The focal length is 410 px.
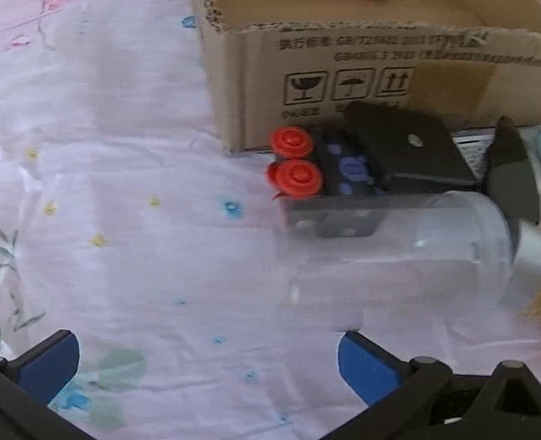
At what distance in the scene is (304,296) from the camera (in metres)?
0.17

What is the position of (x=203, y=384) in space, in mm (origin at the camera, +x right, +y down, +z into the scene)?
(-25, 64, 148)

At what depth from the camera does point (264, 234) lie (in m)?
0.19

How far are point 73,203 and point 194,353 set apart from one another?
9.6cm

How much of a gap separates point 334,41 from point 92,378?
0.561 feet

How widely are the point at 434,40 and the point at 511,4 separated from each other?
0.561 feet

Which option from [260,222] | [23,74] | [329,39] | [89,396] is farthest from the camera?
[23,74]

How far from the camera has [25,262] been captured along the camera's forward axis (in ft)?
0.54

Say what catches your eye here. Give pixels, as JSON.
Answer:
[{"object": "clear cylindrical jar", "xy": [404, 249]}]

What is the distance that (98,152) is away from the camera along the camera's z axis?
20.2cm

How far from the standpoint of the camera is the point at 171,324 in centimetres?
16.0

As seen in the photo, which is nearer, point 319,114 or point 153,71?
point 319,114

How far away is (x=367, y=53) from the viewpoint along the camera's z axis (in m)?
0.17

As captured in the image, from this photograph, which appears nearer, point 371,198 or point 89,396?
point 89,396

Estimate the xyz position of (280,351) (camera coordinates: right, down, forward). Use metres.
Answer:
(0.005, 0.053, 0.159)

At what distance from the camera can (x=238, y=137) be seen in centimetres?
19.6

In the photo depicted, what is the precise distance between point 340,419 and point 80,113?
0.21 m

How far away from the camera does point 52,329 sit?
0.492ft
